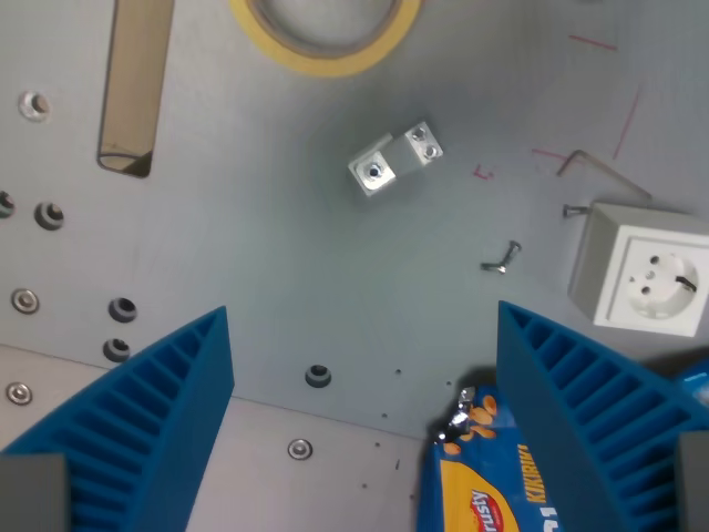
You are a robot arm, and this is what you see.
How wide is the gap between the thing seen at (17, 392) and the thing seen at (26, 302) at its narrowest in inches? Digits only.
2.1
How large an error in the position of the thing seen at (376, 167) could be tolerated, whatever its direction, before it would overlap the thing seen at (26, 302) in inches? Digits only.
9.0
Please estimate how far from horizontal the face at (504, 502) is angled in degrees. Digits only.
3
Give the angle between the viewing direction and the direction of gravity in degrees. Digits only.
21
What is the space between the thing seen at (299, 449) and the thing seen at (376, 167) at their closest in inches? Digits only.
7.6
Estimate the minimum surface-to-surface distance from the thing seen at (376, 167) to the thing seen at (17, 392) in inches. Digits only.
10.9
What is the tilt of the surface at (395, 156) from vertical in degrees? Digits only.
67
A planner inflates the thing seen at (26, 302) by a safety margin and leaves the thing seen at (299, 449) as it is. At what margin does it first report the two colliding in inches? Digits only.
7.7
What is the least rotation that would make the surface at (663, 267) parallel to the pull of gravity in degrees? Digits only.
85
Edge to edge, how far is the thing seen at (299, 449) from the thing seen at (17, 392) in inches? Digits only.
7.2
